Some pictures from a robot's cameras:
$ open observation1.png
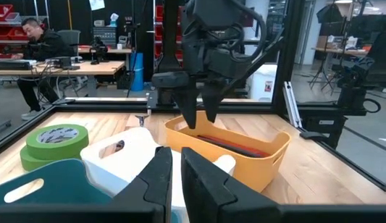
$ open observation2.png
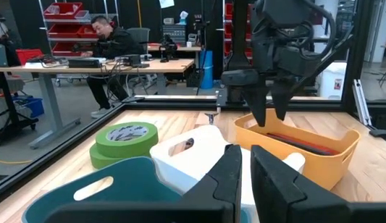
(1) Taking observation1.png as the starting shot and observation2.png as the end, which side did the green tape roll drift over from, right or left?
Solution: left
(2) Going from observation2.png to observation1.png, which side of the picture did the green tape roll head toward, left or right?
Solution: left
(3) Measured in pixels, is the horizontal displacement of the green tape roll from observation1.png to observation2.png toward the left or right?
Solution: right
